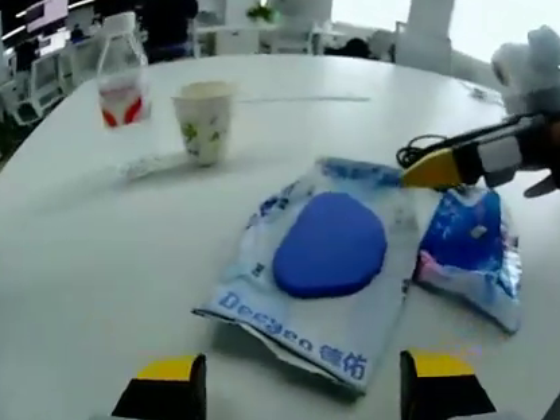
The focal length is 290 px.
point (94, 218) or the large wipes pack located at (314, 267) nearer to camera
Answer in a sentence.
The large wipes pack located at (314, 267) is in front.

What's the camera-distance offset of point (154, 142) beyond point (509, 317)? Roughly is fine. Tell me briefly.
Looks like 20 cm.

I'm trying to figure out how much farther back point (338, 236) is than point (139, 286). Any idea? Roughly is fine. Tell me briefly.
Approximately 3 cm.

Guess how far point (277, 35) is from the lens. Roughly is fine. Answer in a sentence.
The depth is 285 cm.

